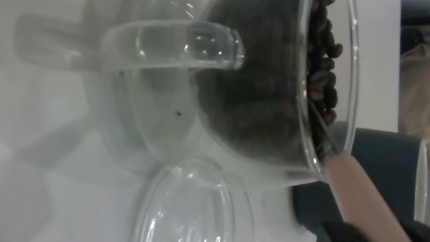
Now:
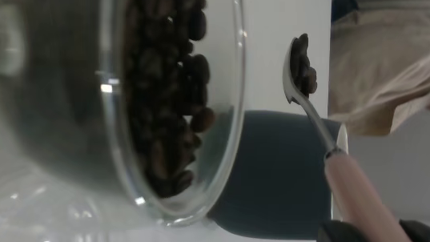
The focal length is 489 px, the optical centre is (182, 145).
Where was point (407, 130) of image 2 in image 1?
out of view
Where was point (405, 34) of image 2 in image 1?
out of view
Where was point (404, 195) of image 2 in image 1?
out of view
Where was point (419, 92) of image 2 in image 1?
out of view
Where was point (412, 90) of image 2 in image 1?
out of view
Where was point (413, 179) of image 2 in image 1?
out of view
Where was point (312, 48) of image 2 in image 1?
[385, 78]
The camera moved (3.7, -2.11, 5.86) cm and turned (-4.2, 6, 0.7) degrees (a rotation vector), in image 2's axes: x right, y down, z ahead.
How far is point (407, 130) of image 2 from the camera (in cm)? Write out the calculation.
Same point in image 1: out of view, so can't triangulate
Depth ≈ 148.7 cm
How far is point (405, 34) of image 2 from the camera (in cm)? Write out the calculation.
Same point in image 1: out of view, so can't triangulate
Depth ≈ 97.2 cm
